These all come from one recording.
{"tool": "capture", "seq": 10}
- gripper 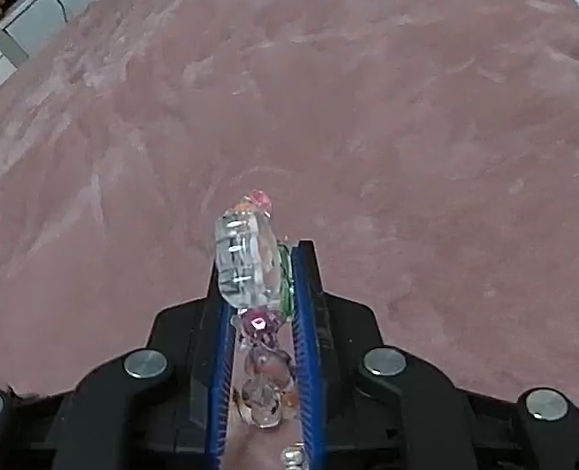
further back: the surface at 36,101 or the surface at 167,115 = surface at 36,101
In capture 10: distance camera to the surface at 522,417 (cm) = 7.2
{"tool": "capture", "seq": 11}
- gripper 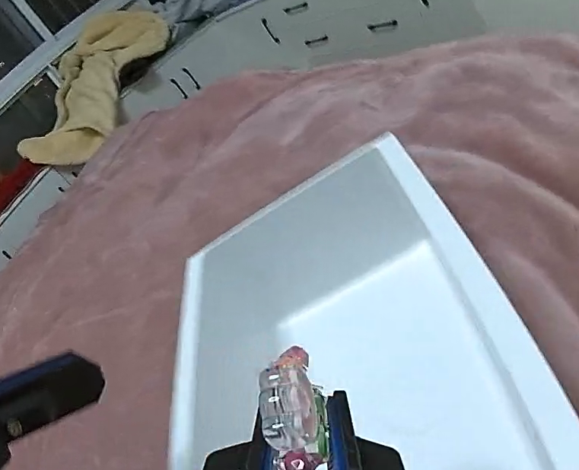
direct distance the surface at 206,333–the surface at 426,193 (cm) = 16.3
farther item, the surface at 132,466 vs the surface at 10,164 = surface at 10,164
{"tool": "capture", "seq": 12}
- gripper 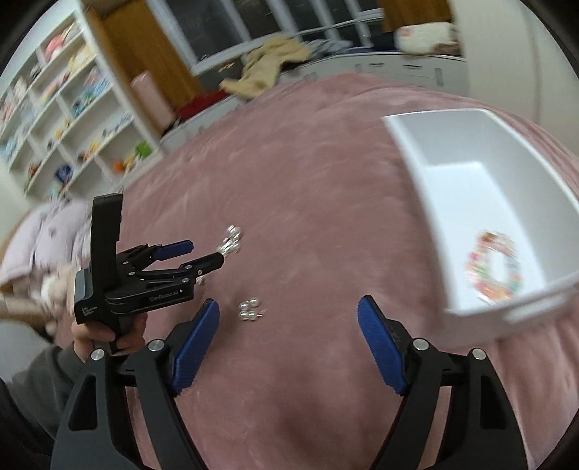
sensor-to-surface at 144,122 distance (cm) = 109.0
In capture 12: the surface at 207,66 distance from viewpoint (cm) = 160.9
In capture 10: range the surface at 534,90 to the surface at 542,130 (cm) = 3.8
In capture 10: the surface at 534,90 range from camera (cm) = 32.6
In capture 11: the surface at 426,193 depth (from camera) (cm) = 25.0
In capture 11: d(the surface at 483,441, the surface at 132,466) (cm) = 30.3
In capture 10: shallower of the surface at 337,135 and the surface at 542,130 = surface at 542,130
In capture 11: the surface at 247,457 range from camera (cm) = 9.0
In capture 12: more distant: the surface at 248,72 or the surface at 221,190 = surface at 248,72
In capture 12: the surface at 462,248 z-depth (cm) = 19.9
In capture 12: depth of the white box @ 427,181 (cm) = 15.7
